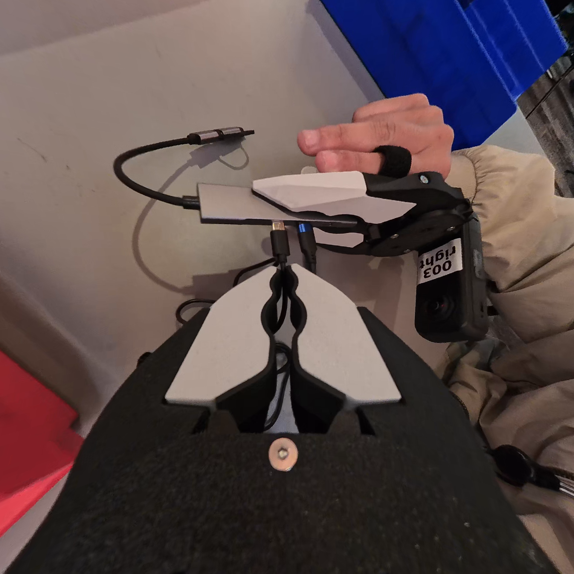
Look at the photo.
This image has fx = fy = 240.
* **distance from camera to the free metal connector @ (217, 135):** 21.3 cm
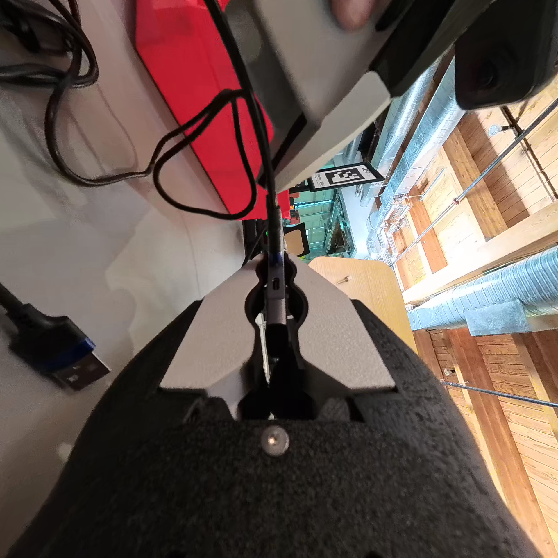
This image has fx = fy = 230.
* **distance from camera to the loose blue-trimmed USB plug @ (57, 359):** 8.0 cm
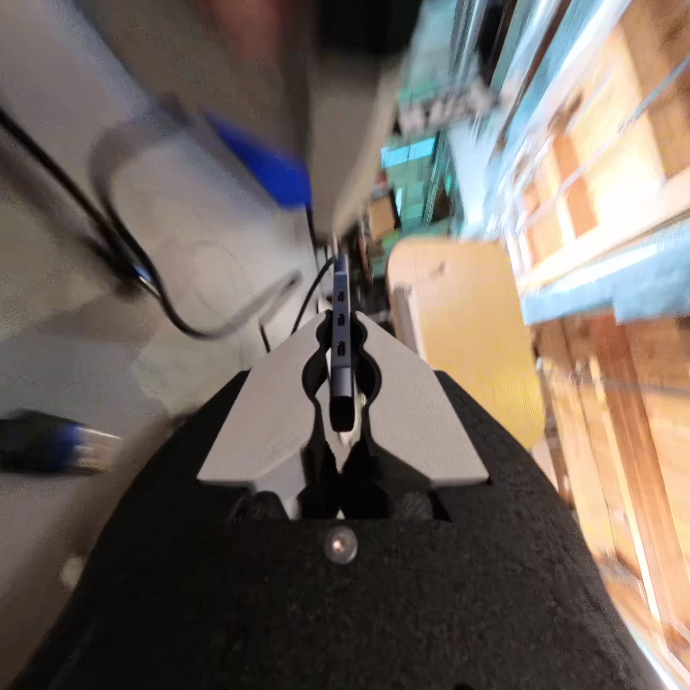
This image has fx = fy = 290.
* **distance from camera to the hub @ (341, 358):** 10.6 cm
